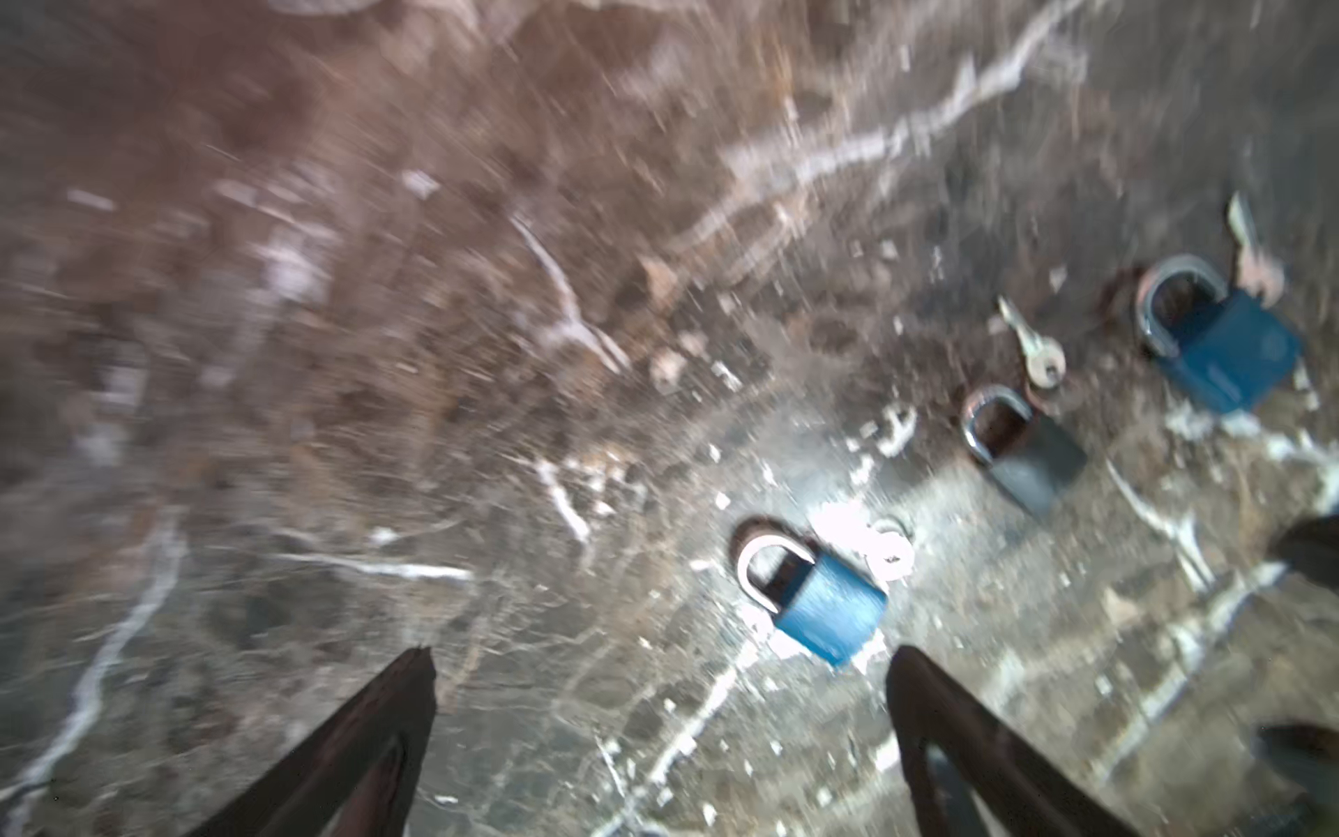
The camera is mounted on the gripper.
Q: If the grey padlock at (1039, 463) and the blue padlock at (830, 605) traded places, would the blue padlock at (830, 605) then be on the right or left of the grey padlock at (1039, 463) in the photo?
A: right
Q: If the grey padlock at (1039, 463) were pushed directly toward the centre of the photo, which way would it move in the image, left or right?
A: left
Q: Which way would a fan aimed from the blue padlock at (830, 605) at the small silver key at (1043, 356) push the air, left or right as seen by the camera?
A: right
